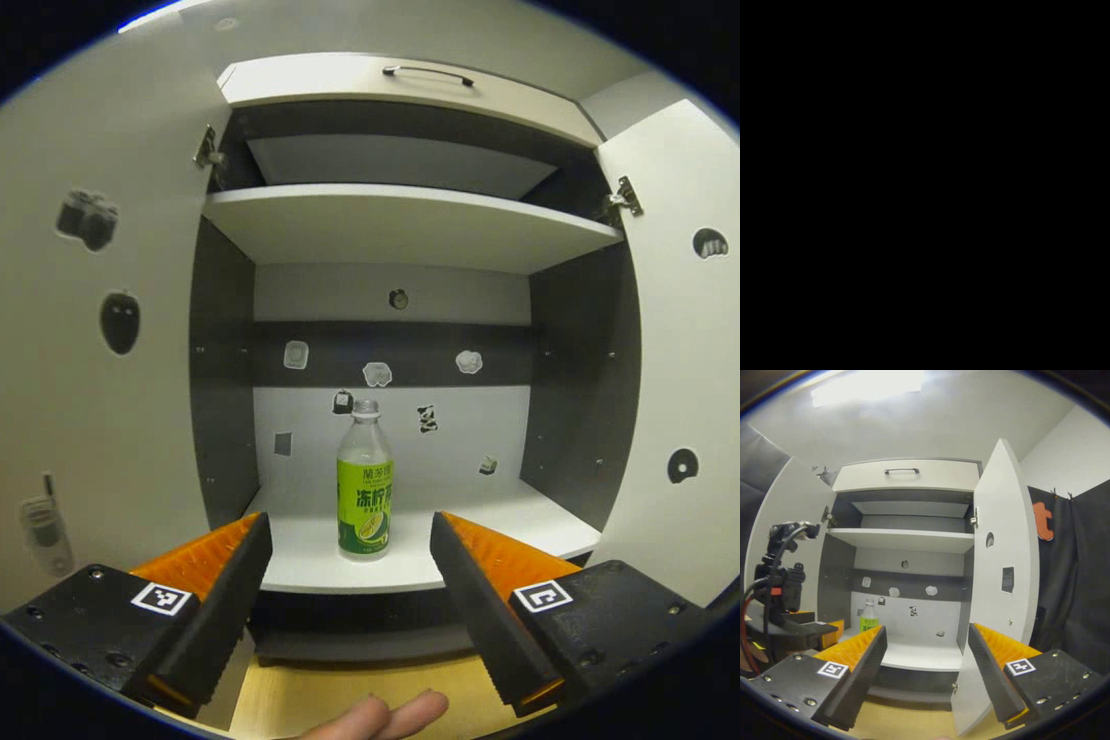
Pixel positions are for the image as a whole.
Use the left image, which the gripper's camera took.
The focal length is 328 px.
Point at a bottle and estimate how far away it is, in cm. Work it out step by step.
Location: (365, 480)
Opposite edges: (337, 479), (393, 479)
Size in pixels = 393 − 337 = 56 px
True size ≈ 5.7 cm
Depth = focal length × true size ÷ size in pixels = 328 × 5.7 ÷ 56 = 33.4 cm
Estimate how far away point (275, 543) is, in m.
0.361
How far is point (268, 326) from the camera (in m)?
0.511
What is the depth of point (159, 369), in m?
0.205
